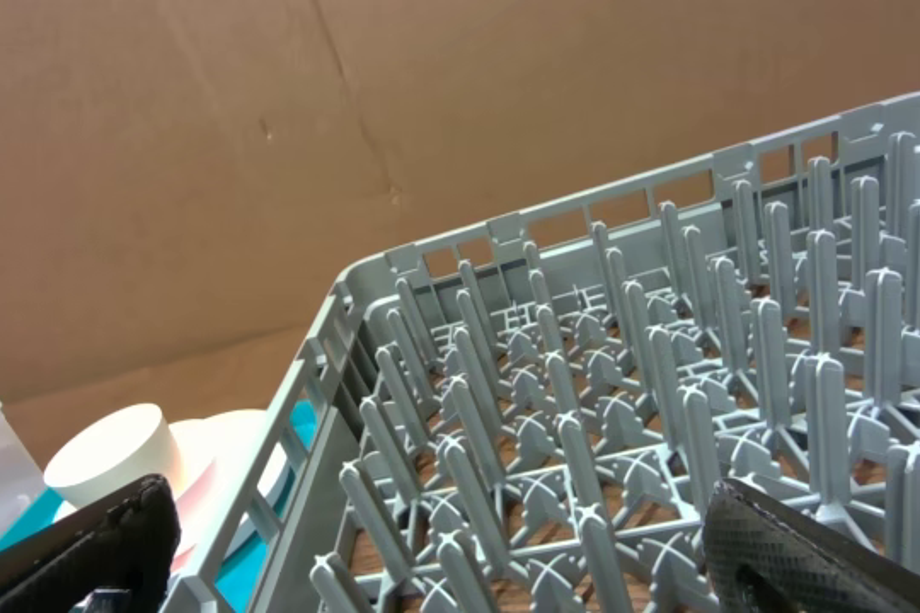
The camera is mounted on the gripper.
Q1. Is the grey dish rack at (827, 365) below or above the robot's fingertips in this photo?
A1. Above.

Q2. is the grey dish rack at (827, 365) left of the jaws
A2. No.

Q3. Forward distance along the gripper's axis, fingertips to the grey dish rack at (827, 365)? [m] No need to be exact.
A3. ~0.12 m.

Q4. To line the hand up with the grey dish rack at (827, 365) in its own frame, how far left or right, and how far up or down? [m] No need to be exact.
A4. Right: 0.15 m / down: 0.04 m.

